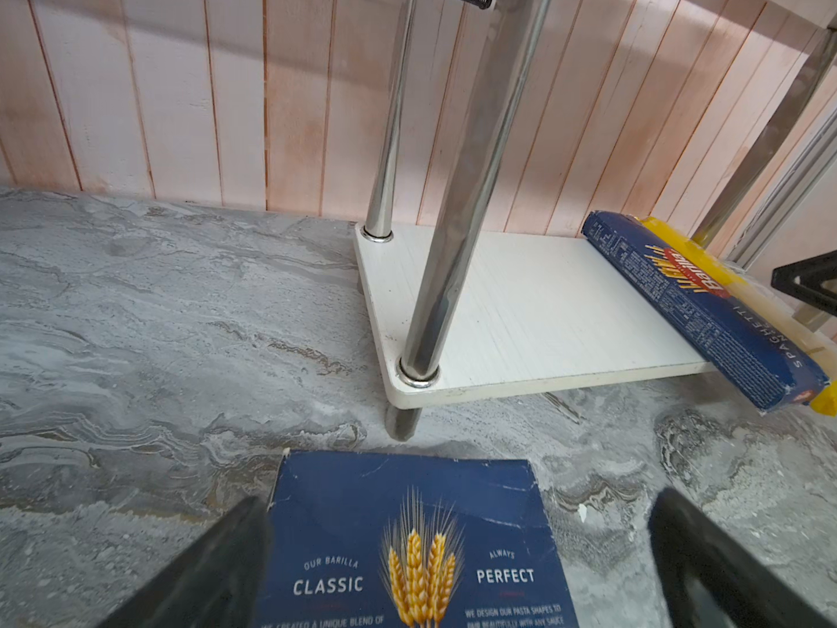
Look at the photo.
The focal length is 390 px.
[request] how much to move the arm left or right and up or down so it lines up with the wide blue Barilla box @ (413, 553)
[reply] 21 millimetres to the left and 91 millimetres down, then it's aligned.
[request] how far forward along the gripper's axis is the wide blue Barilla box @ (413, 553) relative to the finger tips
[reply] About 43 millimetres along the axis.
